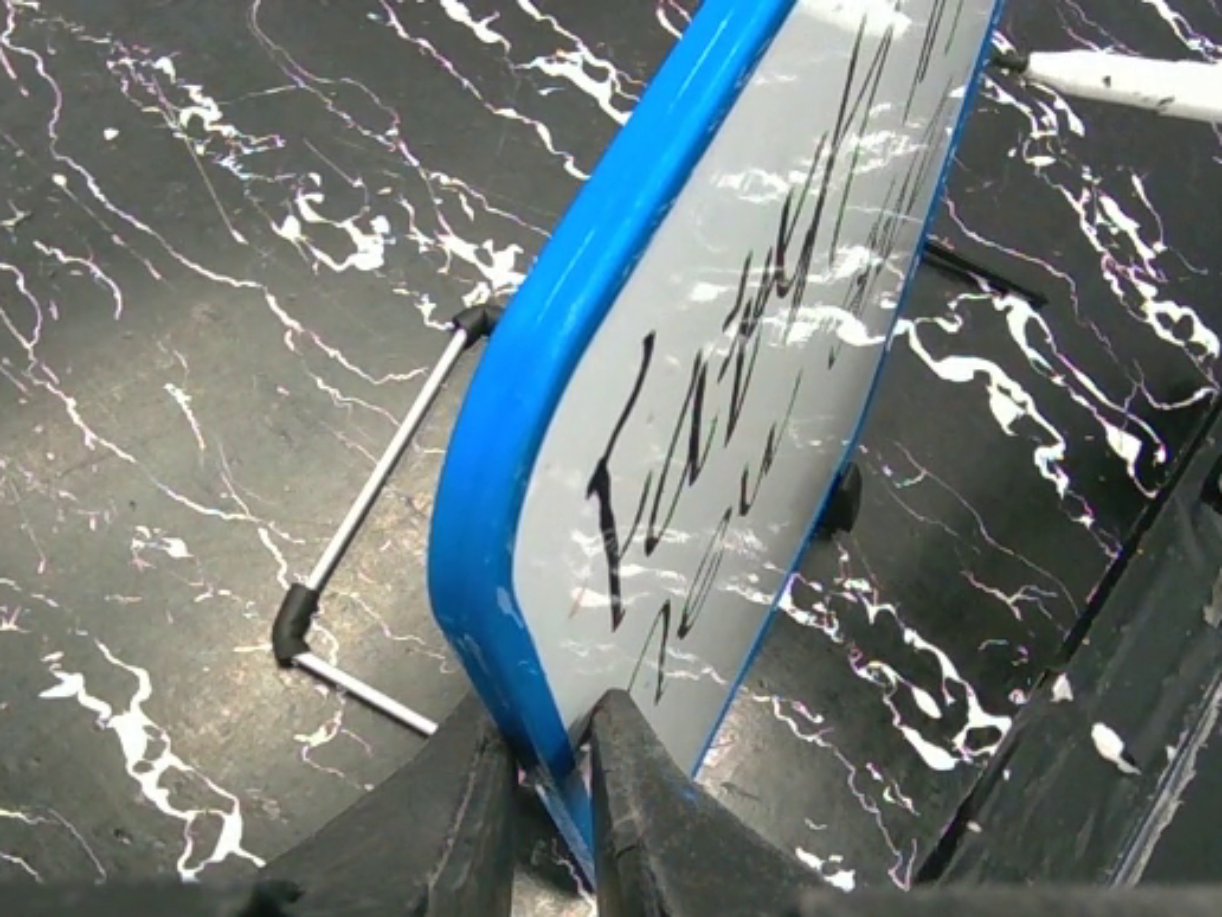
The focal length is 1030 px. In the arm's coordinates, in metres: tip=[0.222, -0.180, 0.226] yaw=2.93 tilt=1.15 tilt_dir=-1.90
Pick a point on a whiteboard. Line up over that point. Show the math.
Whiteboard: pixel (581, 460)
Going straight down, the gripper lands at: (549, 700)
Gap right in the picture: about -0.014 m (as if seen from straight overhead; perspective puts the point's pixel right of the landing spot)
Gap up in the picture: about 0.011 m
Picture right, in the arm's axes = (cos(yaw), sin(yaw)) = (cos(2.93), sin(2.93)) = (-0.978, 0.210)
Picture up, in the arm's axes = (-sin(yaw), cos(yaw)) = (-0.210, -0.978)
Move = gap right * picture right + gap up * picture up = -0.014 * (-0.978, 0.210) + 0.011 * (-0.210, -0.978) = (0.011, -0.014) m
Goal = tip + move = (0.222, -0.180) + (0.011, -0.014) = (0.233, -0.194) m
Distance to move = sqrt(0.011^2 + (-0.014)^2) = 0.018 m
Already lined up (within 0.02 m)? 0.018 < 0.02, so yes
